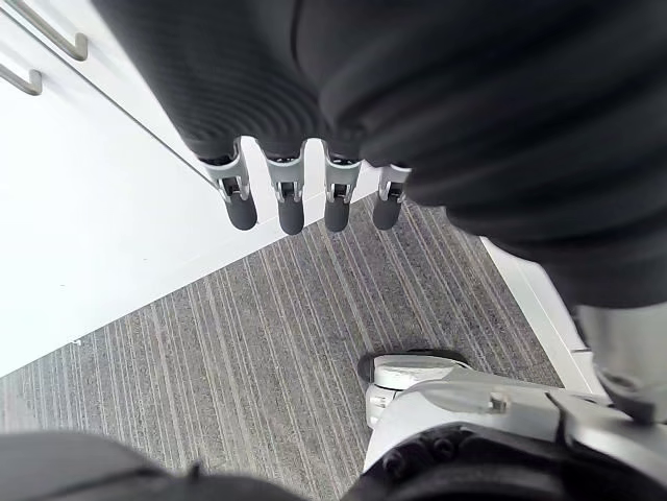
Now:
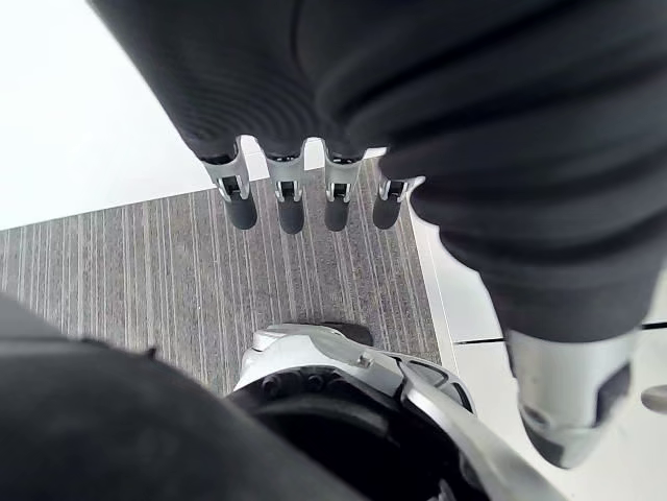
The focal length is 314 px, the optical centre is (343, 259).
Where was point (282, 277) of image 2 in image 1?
[351, 317]
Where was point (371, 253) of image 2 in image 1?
[438, 270]
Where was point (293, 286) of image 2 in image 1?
[364, 324]
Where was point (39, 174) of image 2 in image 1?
[110, 277]
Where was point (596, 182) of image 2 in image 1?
on the gripper
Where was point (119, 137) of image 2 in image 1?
[172, 225]
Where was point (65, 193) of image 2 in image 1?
[135, 287]
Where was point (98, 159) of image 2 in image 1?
[157, 249]
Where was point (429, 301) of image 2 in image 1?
[520, 306]
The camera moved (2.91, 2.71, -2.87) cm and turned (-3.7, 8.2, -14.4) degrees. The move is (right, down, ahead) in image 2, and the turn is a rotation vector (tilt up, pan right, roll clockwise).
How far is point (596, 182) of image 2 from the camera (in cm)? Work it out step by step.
Same point in image 1: it moves with the camera, so can't triangulate
Depth ≈ 5.5 cm
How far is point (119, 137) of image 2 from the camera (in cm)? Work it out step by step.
Same point in image 1: (172, 225)
Lens distortion: small
Without the rotation = (172, 225) rotated by (3.7, -8.2, 14.4) degrees = (124, 148)
Disparity in y = 148 - 137 = 11 px
Pixels from centre = 148 - 259 = -111 px
Depth = (focal length * move down - pixels from centre * move ahead) / disparity = (314 * 2.71 - (-111) * (-2.87)) / 11 = (850.94 - 318.57) / 11 = 532.37 / 11 = 48.4 cm
